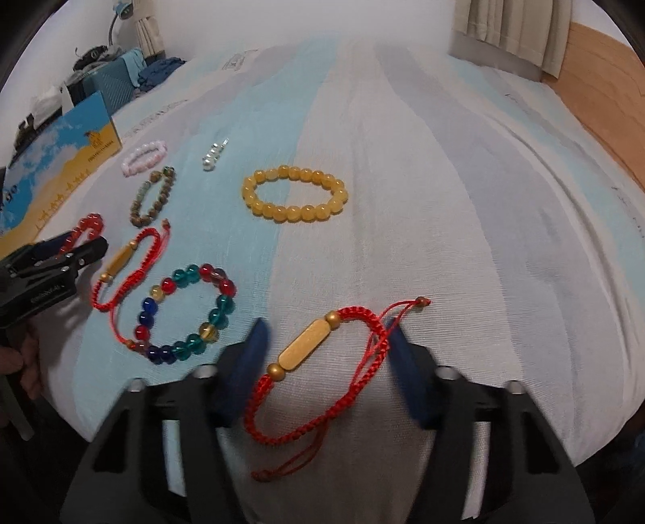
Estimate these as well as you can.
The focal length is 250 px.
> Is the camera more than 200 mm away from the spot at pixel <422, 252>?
No
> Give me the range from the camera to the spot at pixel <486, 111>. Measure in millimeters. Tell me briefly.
About 361 mm from the camera.
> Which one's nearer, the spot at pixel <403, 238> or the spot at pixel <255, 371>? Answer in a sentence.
The spot at pixel <255, 371> is nearer.
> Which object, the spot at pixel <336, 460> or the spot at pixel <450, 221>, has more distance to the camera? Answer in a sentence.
The farther one is the spot at pixel <450, 221>.
